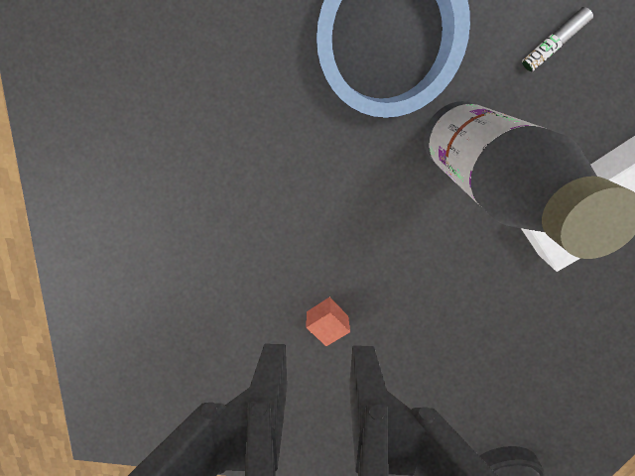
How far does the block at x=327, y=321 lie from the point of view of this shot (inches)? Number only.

13.0

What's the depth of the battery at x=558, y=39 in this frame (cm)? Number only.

23.5

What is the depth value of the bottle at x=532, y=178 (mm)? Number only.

155

